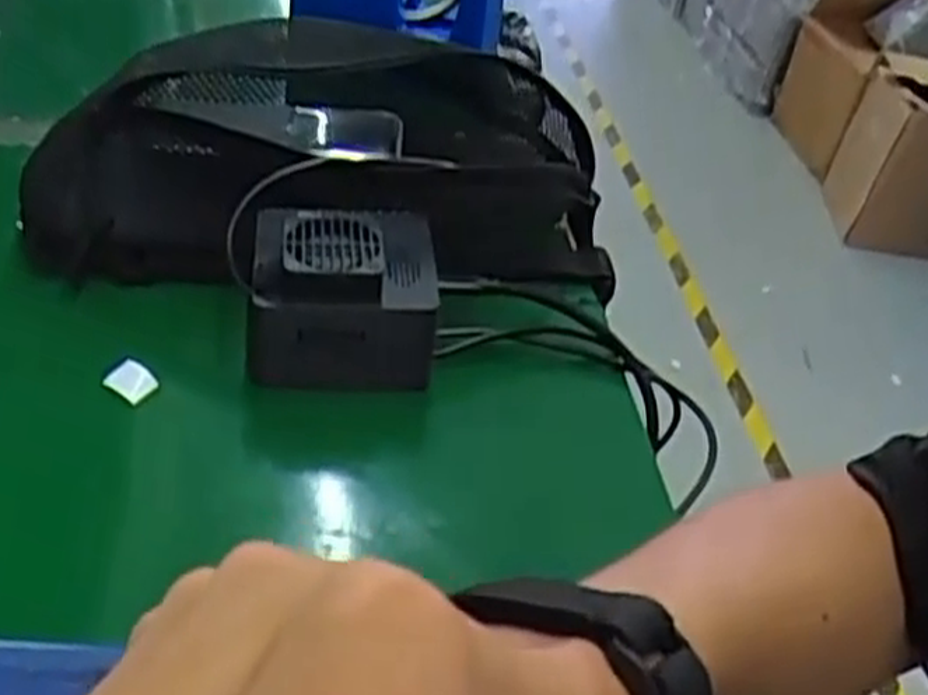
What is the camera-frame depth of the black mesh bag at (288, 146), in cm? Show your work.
Edge pixels: (21, 176), (600, 199)
Actual size across the line of sight ≈ 29.6 cm
Size in the image = √((600 − 21)² + (199 − 176)²) = 579 px
Focal length ≈ 1050 px
Depth = focal length × actual size / size in the image = 1050 × 29.6 / 579 = 53.7 cm
